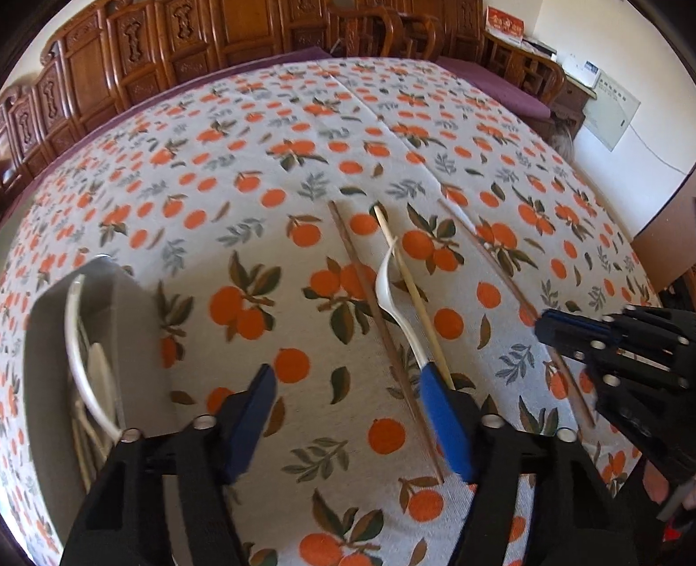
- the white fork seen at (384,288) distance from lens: 15.5 cm
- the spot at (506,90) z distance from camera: 69.8 cm
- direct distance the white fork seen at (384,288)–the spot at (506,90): 107.0 cm
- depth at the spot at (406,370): 15.1 cm
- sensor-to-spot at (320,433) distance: 13.2 cm
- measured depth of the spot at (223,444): 6.6 cm
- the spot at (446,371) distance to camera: 14.8 cm
